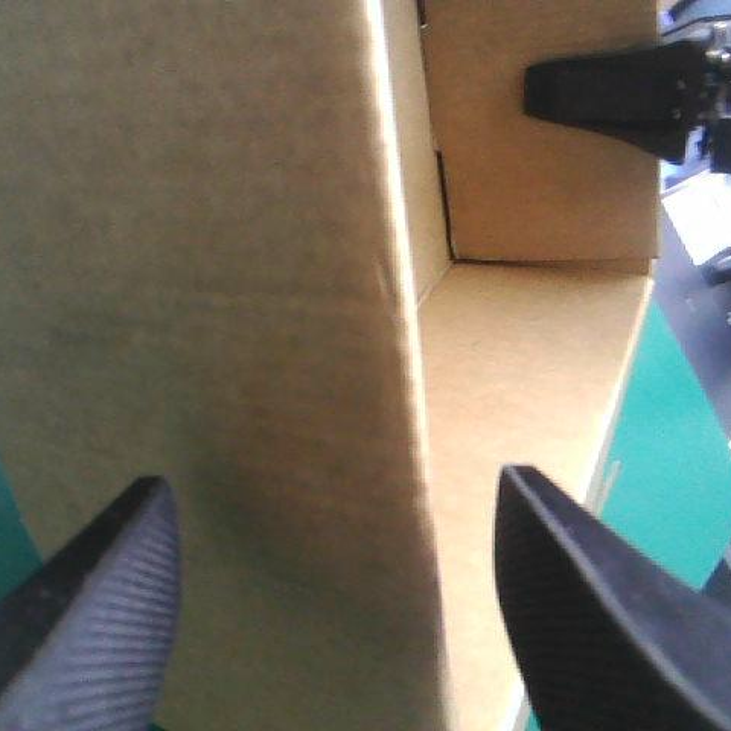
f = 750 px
You point straight at the box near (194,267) after moving 0.8 inches to the left and 1.6 inches up.
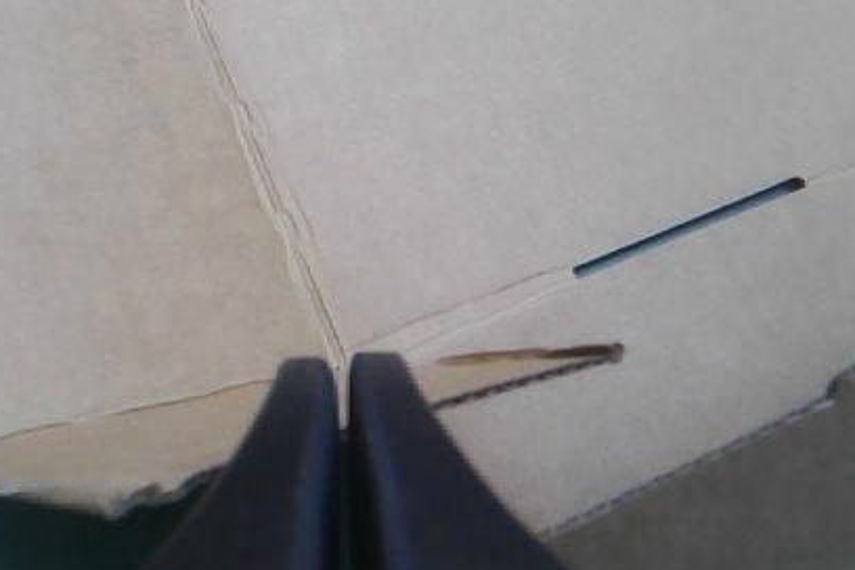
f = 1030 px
You point straight at the box near (514,45) after moving 2.0 inches to the right and 0.1 inches up.
